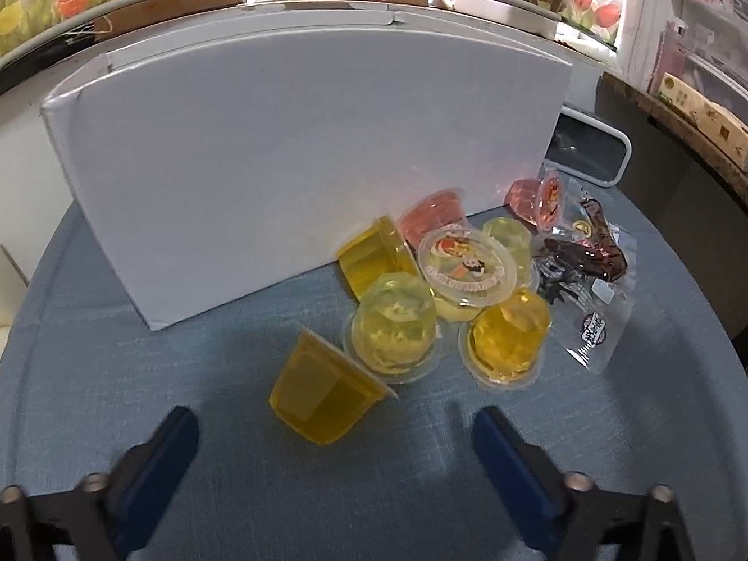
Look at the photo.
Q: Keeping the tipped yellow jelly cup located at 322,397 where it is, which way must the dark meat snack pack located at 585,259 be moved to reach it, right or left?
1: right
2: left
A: 2
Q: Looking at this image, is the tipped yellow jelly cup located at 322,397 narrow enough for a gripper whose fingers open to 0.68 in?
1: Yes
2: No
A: 2
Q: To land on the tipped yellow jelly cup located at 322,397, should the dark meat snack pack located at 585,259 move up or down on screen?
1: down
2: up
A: 1
